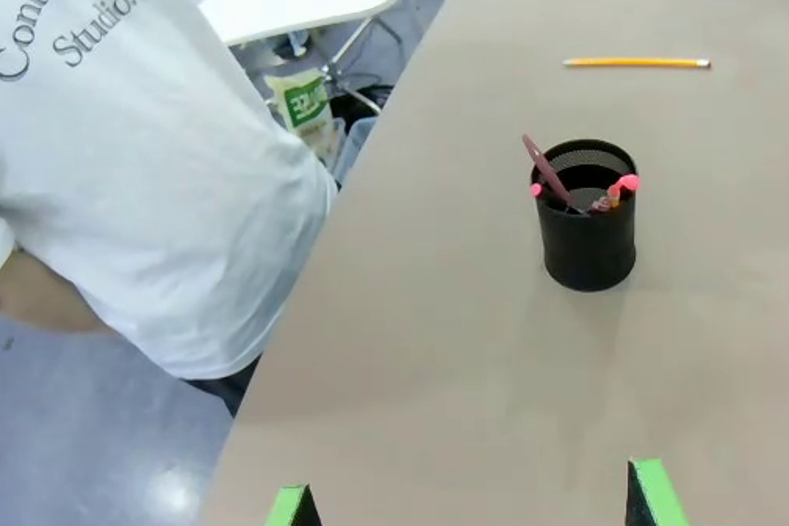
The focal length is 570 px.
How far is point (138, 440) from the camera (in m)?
1.684
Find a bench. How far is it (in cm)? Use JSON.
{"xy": [744, 177], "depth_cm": 50.4}
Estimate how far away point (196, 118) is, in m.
0.513
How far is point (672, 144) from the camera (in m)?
0.544
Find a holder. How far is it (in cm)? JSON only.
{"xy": [587, 234], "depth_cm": 41.5}
